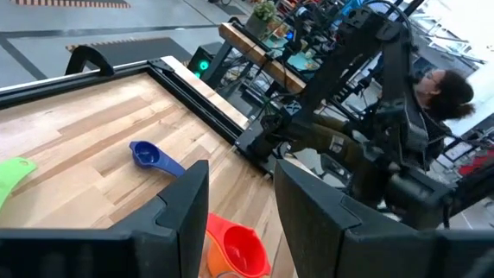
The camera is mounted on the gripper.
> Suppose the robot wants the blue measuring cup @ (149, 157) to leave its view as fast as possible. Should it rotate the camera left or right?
right
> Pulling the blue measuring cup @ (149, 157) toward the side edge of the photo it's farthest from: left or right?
right
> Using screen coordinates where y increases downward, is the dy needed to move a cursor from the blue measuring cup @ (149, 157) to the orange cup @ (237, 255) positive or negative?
positive
